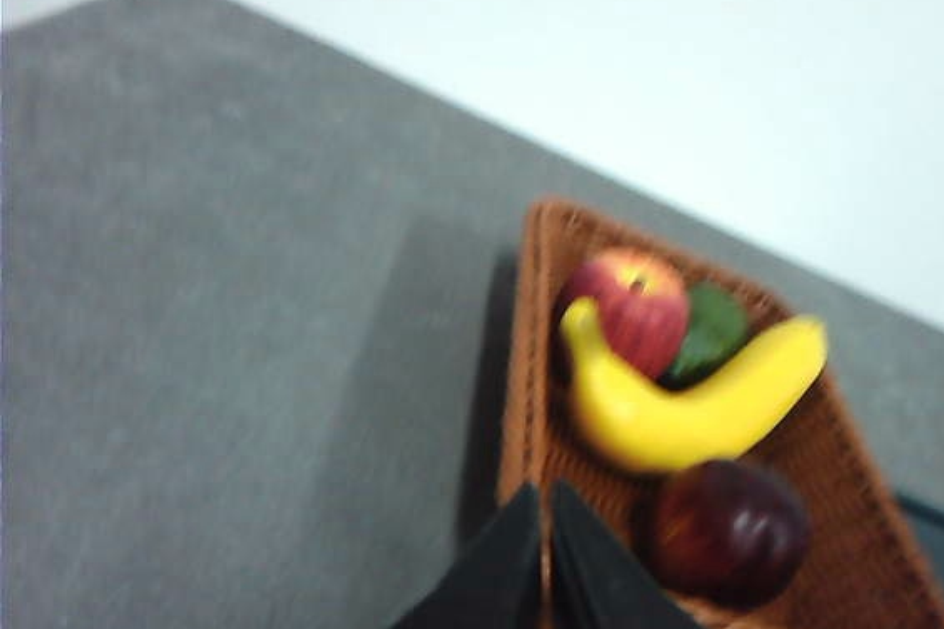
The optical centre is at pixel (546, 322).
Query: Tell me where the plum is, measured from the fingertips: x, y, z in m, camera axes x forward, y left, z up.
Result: (0.176, -0.071, -0.052)
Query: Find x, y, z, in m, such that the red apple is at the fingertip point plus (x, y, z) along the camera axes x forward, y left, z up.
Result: (0.248, -0.041, 0.040)
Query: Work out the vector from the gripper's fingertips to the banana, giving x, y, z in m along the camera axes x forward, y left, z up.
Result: (0.243, -0.074, -0.010)
